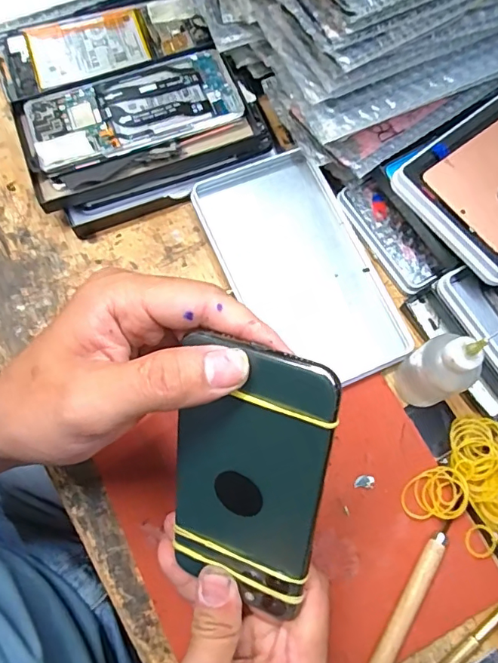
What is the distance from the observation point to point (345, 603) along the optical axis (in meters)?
0.31

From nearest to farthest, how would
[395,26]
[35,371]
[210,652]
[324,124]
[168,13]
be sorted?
[35,371], [210,652], [395,26], [324,124], [168,13]

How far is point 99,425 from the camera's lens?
0.19m

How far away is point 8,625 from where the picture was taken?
0.33m

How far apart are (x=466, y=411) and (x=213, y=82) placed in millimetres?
316

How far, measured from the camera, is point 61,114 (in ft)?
1.27

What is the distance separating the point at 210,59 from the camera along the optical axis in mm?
406

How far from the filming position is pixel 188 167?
386mm

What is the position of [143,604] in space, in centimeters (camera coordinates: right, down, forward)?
(-6.6, 17.1, 31.3)

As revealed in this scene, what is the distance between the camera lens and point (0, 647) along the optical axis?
31.8 centimetres

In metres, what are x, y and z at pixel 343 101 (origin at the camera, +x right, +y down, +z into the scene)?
(0.065, -0.158, 0.344)

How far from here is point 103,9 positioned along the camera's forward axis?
1.435 feet

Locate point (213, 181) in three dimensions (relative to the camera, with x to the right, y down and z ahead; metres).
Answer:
(-0.028, -0.118, 0.393)

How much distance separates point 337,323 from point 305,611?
0.19 metres

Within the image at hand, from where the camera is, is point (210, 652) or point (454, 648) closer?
point (210, 652)

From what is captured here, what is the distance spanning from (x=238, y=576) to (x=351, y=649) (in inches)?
4.50

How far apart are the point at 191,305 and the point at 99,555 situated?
0.21m

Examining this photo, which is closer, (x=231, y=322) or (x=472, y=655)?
(x=231, y=322)

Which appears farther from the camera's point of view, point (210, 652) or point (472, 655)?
point (472, 655)

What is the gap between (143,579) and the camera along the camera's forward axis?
316mm

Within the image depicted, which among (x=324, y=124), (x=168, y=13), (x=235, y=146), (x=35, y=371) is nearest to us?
(x=35, y=371)

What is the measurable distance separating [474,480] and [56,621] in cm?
32.0

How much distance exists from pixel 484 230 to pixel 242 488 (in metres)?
0.22
